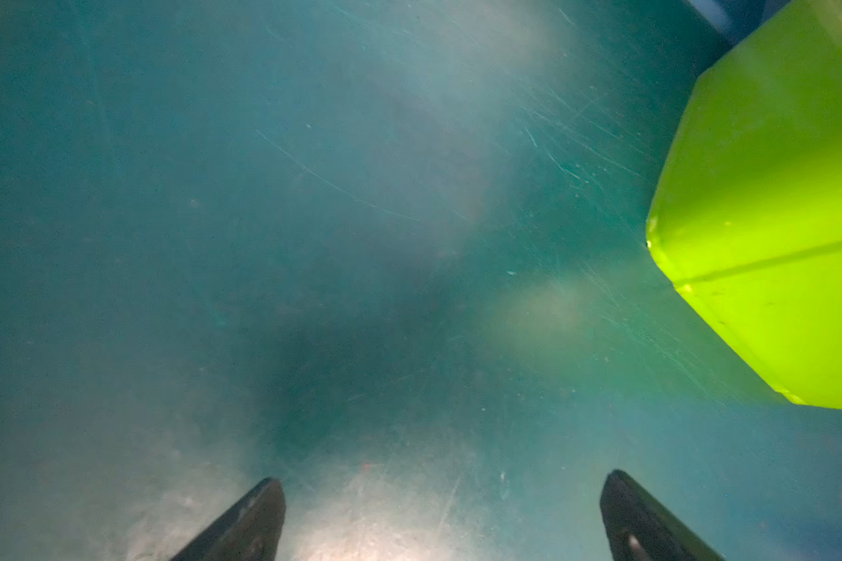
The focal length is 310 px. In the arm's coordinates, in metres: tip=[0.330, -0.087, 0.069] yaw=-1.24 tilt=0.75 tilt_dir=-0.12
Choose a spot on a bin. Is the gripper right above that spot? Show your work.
Bin: at (784, 219)
Where the gripper would land: (392, 436)
Error right in the picture ≈ 0.187 m
Error up in the picture ≈ 0.099 m
Picture right, in the arm's axes = (cos(yaw), sin(yaw)) = (cos(-1.24), sin(-1.24)) = (0.325, -0.946)
Picture up, in the arm's axes = (-sin(yaw), cos(yaw)) = (0.946, 0.325)
Move = error right × picture right + error up × picture up = 0.187 × (0.325, -0.946) + 0.099 × (0.946, 0.325) = (0.154, -0.145) m
New position = tip + move = (0.330, -0.087) + (0.154, -0.145) = (0.484, -0.232) m
Distance to move = √(0.154² + (-0.145)²) = 0.212 m
Lined up (within 0.02 m)? 0.212 ≥ 0.02, so no
